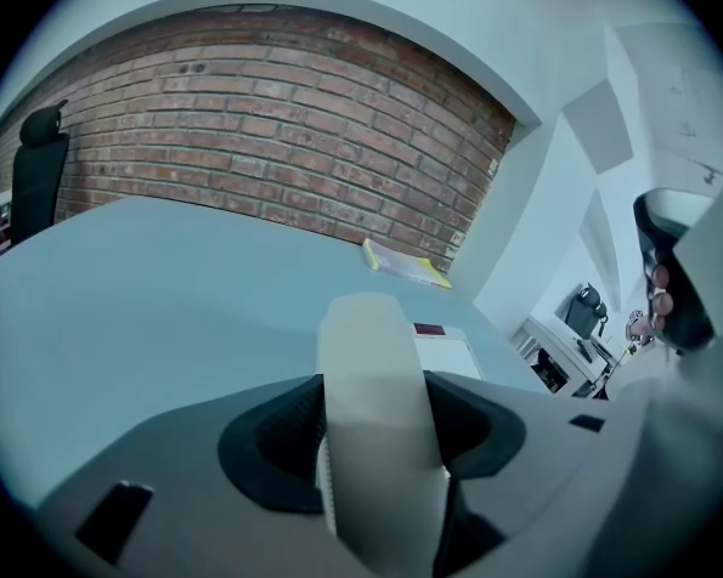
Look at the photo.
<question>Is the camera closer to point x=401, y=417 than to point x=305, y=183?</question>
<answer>yes</answer>
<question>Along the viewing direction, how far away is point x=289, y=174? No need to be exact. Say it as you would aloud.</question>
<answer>forty-six centimetres</answer>
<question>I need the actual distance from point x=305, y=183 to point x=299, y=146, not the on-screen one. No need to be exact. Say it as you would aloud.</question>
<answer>eleven centimetres</answer>
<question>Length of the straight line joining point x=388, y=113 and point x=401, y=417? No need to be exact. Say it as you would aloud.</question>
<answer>sixty-five centimetres</answer>
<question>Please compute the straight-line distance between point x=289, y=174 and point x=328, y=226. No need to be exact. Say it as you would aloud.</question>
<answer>twenty centimetres</answer>
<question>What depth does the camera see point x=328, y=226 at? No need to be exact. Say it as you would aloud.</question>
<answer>fifty-six centimetres</answer>
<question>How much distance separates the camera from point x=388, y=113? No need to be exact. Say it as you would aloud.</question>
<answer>forty centimetres</answer>
